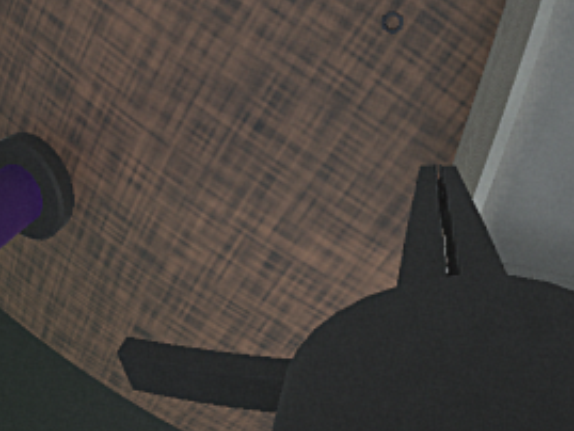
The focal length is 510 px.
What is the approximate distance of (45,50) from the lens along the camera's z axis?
0.36 m

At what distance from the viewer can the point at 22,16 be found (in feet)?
1.14

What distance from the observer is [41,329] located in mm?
500

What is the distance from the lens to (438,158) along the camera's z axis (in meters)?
0.33

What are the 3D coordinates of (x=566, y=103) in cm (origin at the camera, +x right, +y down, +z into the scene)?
(18.1, -7.0, 29.0)

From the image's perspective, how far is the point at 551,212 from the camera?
1.073 ft

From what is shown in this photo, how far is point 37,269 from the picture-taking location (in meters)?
0.46

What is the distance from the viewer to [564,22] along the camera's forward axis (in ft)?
0.87

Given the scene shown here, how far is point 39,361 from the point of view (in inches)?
74.78

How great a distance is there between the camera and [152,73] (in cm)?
34.5
